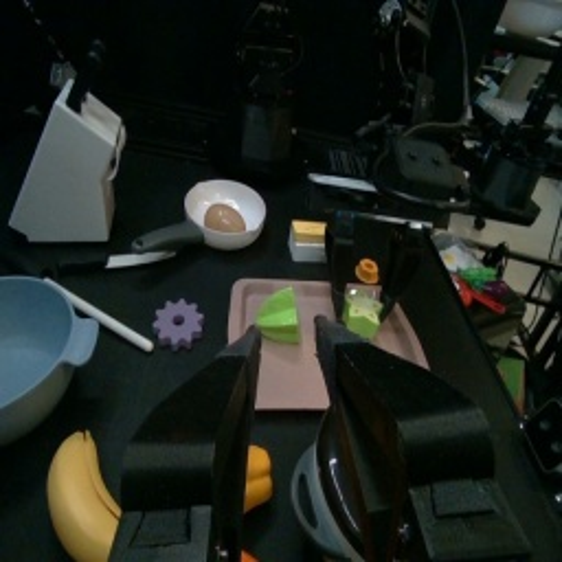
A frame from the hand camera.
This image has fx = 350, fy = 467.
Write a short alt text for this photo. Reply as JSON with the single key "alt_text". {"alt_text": "A robot gripper over a dark table with a pink tray, a blue bowl, a banana, a purple gear and a small white pan."}
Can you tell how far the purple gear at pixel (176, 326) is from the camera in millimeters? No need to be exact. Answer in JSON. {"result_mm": 366}
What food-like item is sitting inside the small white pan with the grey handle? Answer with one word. Egg
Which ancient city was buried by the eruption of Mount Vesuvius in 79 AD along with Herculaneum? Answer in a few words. The Roman city of Pompeii
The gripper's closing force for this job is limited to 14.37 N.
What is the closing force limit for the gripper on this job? The gripper's closing force is limited to 14.37 N.
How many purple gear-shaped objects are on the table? There is one purple gear-shaped object on the table.
